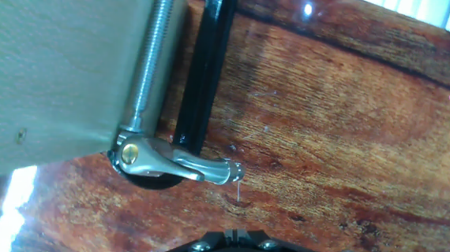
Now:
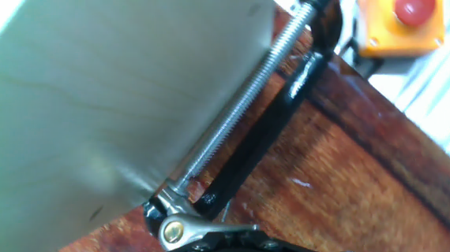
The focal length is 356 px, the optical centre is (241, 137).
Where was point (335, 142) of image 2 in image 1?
[278, 42]
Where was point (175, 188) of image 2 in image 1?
[130, 128]
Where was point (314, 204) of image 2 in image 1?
[283, 107]
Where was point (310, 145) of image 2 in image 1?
[257, 54]
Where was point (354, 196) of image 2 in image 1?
[316, 84]
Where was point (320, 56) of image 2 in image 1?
out of view
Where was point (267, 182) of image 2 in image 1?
[231, 106]
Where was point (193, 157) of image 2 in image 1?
[135, 93]
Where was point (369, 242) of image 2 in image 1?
[346, 120]
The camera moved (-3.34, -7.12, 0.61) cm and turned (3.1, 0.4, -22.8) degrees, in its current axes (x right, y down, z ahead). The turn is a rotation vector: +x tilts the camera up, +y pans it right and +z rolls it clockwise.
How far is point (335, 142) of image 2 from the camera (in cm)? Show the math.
In image 1: (278, 42)
Lens distortion: small
Corrected for the turn = (278, 42) rotated by (-3.1, -0.4, 22.8) degrees = (305, 83)
Disparity in y = 83 - 142 = -59 px
Pixels from centre = 83 - 137 = -54 px
Depth = (focal length * move down - pixels from centre * move ahead) / disparity = (356 * (-7.12) - (-54) * 0.61) / (-59) = (-2534.72 - (-32.94)) / (-59) = -2501.78 / (-59) = 42.4 cm
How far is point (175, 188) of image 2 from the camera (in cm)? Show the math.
In image 1: (130, 128)
Lens distortion: small
Corrected for the turn = (130, 128) rotated by (-3.1, -0.4, 22.8) degrees = (136, 104)
Disparity in y = 104 - 188 = -84 px
Pixels from centre = 104 - 137 = -33 px
Depth = (focal length * move down - pixels from centre * move ahead) / disparity = (356 * (-7.12) - (-33) * 0.61) / (-84) = (-2534.72 - (-20.13)) / (-84) = -2514.59 / (-84) = 29.9 cm
